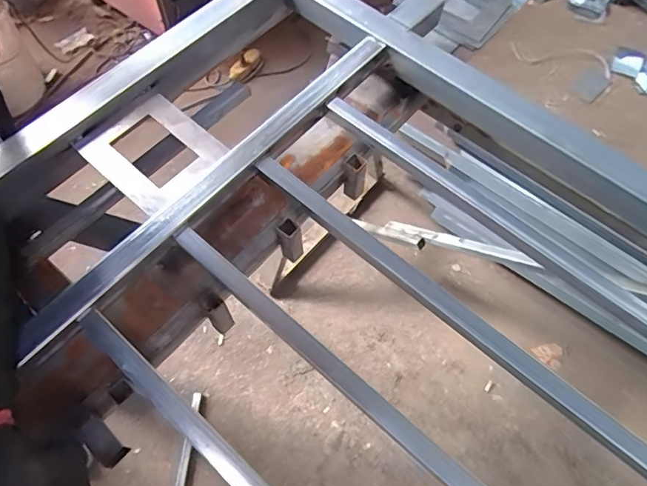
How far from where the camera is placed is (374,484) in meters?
1.147

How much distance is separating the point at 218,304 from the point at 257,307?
0.085 m

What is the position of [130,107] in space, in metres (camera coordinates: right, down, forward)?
(-0.231, -0.162, 0.557)

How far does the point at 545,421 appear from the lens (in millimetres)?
1288

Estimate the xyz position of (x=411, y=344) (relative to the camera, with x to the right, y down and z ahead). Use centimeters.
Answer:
(24.5, 28.5, 132.6)

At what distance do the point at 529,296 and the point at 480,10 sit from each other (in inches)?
35.52

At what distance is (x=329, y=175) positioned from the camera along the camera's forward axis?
60.7 centimetres

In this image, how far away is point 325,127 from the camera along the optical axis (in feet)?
2.086

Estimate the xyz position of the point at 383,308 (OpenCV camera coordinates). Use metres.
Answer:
(0.172, 0.190, 1.370)

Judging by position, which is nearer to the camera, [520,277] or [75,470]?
[75,470]

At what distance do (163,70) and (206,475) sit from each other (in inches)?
38.29

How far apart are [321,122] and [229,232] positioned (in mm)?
202

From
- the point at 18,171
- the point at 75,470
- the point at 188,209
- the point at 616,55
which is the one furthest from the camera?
the point at 616,55

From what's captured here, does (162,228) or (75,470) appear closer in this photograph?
(75,470)

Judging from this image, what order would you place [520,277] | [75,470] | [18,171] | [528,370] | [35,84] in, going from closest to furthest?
[75,470] → [528,370] → [18,171] → [520,277] → [35,84]

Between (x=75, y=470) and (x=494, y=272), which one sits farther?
(x=494, y=272)

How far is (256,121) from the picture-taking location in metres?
1.798

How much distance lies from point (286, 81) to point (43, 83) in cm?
87.1

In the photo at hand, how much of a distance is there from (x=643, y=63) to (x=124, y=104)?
2.092 meters

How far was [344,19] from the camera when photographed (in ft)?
2.039

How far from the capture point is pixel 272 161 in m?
0.527

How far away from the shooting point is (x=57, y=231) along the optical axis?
546 mm

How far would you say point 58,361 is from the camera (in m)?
0.484
